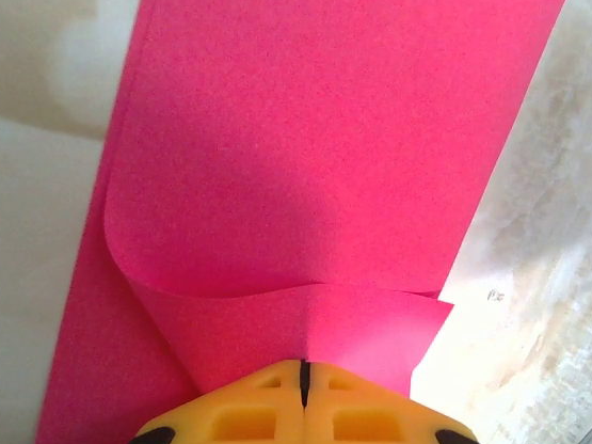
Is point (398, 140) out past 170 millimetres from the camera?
Nope

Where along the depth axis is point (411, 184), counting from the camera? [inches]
3.9 inches

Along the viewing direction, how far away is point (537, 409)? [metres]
0.243 metres

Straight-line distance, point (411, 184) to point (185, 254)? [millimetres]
56 millimetres

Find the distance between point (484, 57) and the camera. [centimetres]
10.1 centimetres

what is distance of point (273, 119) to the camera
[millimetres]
71 millimetres

